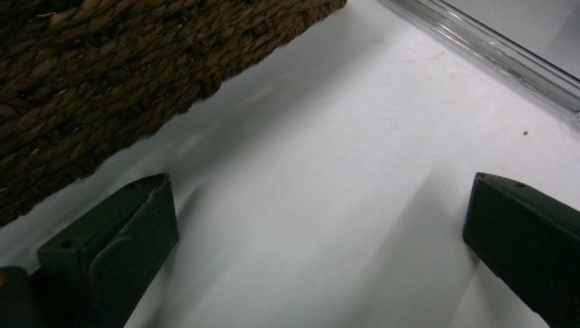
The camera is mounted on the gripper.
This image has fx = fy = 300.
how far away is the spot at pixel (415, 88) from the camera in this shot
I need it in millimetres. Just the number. 122
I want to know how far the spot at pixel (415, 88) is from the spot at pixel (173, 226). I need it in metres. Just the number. 0.105
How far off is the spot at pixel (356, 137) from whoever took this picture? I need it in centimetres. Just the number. 11.1
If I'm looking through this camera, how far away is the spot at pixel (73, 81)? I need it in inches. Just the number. 3.1
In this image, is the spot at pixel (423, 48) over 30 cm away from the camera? no
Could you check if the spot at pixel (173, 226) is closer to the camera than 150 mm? yes
